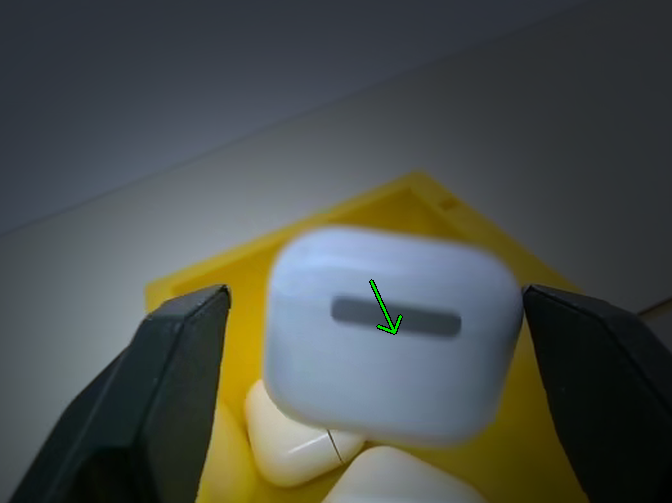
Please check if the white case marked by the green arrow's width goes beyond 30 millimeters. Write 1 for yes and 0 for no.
1

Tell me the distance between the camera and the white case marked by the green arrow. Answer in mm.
92 millimeters

